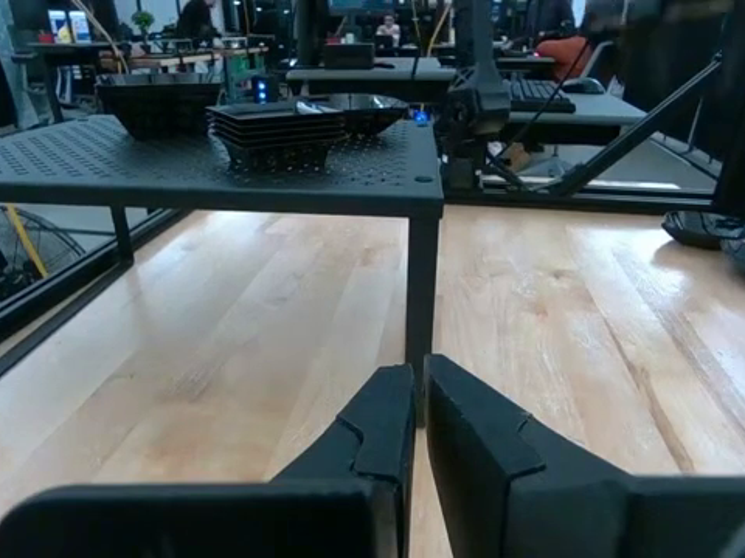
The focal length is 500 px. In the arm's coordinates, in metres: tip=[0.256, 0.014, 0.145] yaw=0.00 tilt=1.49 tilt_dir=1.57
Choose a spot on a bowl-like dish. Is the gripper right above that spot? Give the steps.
Bowl-like dish: pixel (162, 99)
Where the gripper would land: below the picture
Offset right in the picture ≈ -0.159 m
Offset up in the picture ≈ 0.290 m
Picture right, in the arm's axes = (cos(yaw), sin(yaw)) = (cos(0.00), sin(0.00)) = (1.000, 0.000)
Picture up, in the arm's axes = (-sin(yaw), cos(yaw)) = (0.000, 1.000)
Move = offset right × picture right + offset up × picture up = -0.159 × (1.000, 0.000) + 0.290 × (0.000, 1.000) = (-0.159, 0.290) m
New position = tip + move = (0.256, 0.014) + (-0.159, 0.290) = (0.097, 0.304) m
Distance to move = √((-0.159)² + 0.290²) = 0.331 m
Lined up (within 0.02 m)? 0.331 ≥ 0.02, so no
